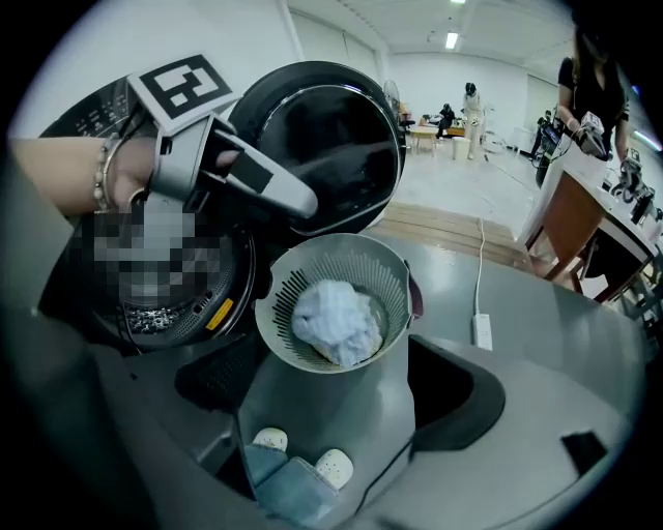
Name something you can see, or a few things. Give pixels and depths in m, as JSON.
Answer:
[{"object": "basket", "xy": [343, 248], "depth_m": 0.451}]

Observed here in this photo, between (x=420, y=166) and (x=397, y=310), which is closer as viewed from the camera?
(x=397, y=310)

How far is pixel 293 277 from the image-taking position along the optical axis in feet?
1.551

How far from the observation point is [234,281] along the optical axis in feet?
1.287

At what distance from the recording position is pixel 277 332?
1.156ft

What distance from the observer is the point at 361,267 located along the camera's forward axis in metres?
0.485

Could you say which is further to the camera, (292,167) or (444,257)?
(444,257)

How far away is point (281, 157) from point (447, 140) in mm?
5329

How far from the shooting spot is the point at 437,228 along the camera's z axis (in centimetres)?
89.8

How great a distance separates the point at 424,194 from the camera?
1.469 m

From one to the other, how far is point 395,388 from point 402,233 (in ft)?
2.717

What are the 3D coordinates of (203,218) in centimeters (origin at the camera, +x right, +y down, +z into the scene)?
(-29.0, -9.7, 28.7)

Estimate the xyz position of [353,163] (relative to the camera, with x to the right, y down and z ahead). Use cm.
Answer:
(5.0, -22.8, 32.2)

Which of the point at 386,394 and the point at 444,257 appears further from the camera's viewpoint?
the point at 444,257

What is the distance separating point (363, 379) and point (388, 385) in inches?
3.27

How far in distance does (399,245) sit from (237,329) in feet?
2.471

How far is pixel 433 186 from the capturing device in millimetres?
1548

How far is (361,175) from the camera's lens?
1.149 feet
